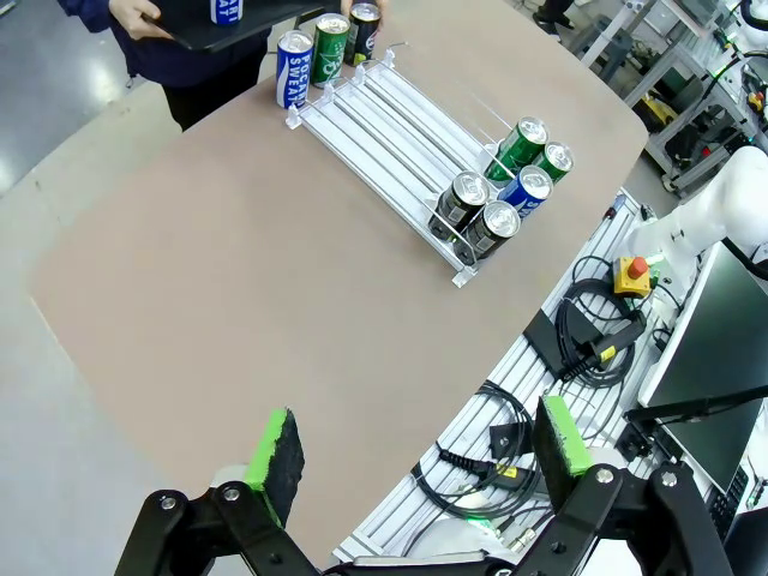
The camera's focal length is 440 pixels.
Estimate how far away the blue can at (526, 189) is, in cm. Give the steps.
True span ~ 4.4 cm
Edge pixels: (515, 179), (540, 202)
Apparent span = sqrt((540 - 515)**2 + (202 - 179)**2) = 34 px
Distance from the camera = focal length * true span / apparent span = 440 * 4.4 / 34 = 56.9 cm
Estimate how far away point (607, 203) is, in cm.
75.8
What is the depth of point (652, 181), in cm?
208.9
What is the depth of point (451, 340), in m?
0.608
